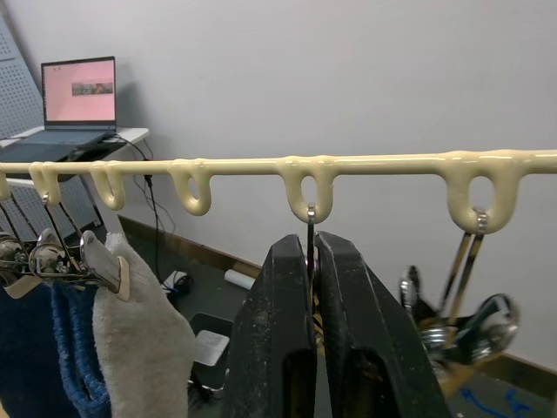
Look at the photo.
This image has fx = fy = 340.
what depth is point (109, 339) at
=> 163 mm
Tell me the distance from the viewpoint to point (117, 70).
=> 1111 mm
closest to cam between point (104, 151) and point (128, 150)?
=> point (104, 151)
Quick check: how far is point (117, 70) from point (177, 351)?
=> 1142 mm
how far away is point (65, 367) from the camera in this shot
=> 184 mm
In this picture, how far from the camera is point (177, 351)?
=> 221 mm
